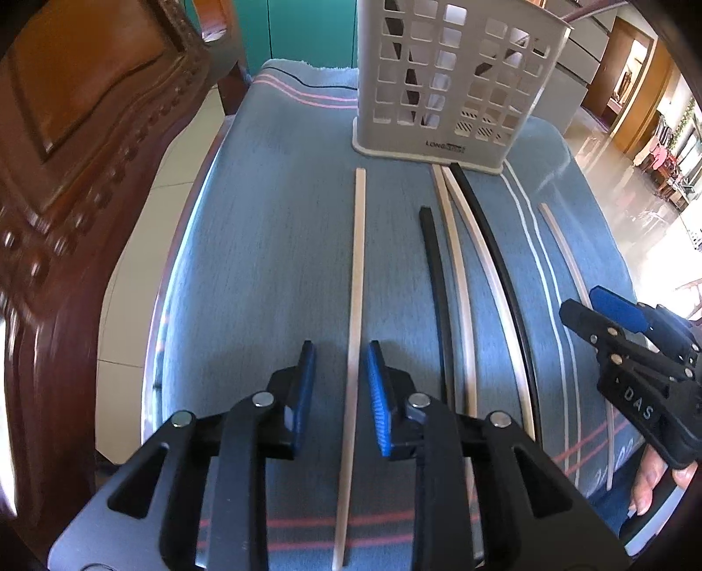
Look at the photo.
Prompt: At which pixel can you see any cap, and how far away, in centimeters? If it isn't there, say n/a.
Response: n/a

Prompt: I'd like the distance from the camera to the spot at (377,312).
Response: 13.6 centimetres

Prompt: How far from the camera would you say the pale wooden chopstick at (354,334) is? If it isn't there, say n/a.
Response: 13.0 centimetres

